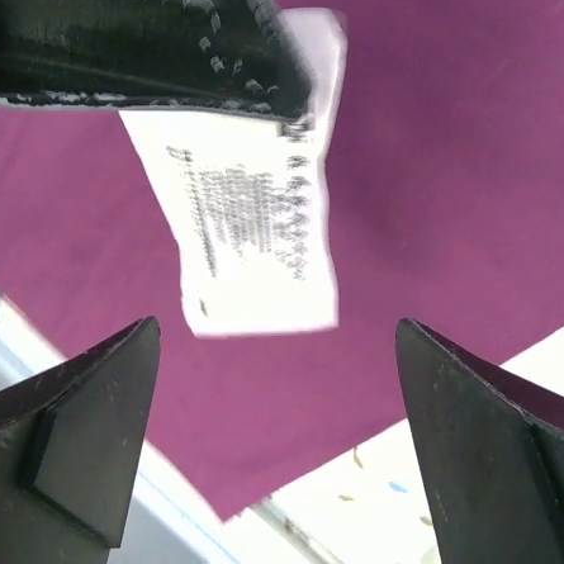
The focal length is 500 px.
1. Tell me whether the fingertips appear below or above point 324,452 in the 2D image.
above
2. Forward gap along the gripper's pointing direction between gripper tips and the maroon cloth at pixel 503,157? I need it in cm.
9.7
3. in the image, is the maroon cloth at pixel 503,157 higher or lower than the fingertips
higher
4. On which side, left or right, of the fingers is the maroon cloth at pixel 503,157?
right
